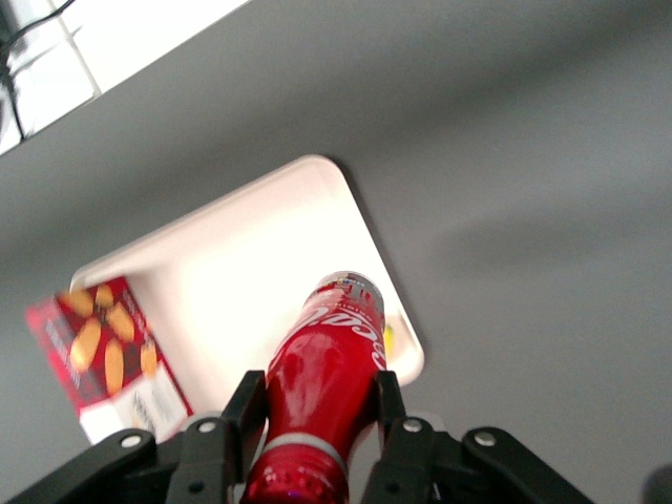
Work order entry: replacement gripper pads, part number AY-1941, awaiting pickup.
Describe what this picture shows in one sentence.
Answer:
A black gripper is at a red bottle with white lettering, above a pale tray on a grey surface with a red package partly over the tray's edge.
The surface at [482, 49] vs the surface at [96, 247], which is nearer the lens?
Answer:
surface at [482, 49]
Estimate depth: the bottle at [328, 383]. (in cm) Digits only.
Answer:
13
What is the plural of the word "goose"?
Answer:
Geese
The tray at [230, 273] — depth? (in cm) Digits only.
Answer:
45
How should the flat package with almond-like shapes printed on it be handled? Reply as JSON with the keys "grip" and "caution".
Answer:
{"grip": "hold it gently by its edges", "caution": "avoid squeezing or bending it, as the contents may break"}
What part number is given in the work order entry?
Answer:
The part number is AY-1941.
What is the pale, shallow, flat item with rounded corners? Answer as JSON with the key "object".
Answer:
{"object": "tray"}
